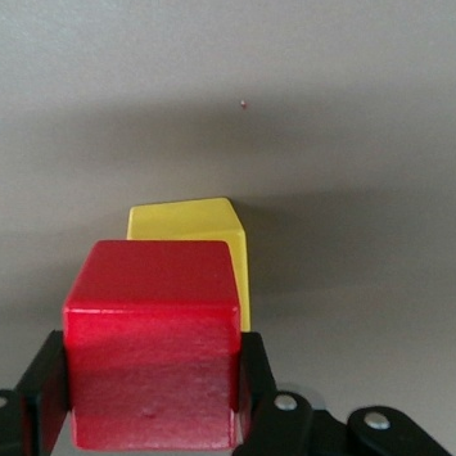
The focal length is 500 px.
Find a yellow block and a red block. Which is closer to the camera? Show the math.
Yellow block: at (204, 219), depth ≈ 22.6 cm
Red block: at (150, 306), depth ≈ 14.3 cm
Depths: 14.3 < 22.6
Answer: red block
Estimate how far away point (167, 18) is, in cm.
22.7
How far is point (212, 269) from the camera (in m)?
0.16
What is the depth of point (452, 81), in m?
0.24
